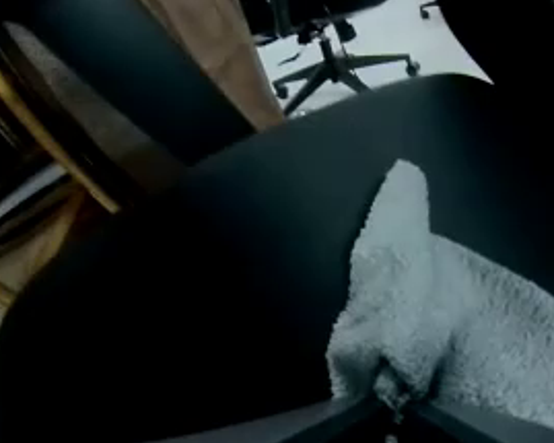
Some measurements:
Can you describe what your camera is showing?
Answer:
A pale, fuzzy cloth is bunched up at the gripper's jaws over a dark surface, with the wheeled base of an office chair and some wooden furniture in the background.
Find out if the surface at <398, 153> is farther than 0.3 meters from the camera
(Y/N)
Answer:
N.
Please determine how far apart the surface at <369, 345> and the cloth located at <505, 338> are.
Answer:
0.057 meters.
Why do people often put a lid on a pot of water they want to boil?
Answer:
A lid keeps the heat in, so the water boils sooner.
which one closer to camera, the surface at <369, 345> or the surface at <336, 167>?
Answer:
The surface at <369, 345>.
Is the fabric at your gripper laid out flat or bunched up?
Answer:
Bunched up
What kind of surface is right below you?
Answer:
A smooth, dark surface
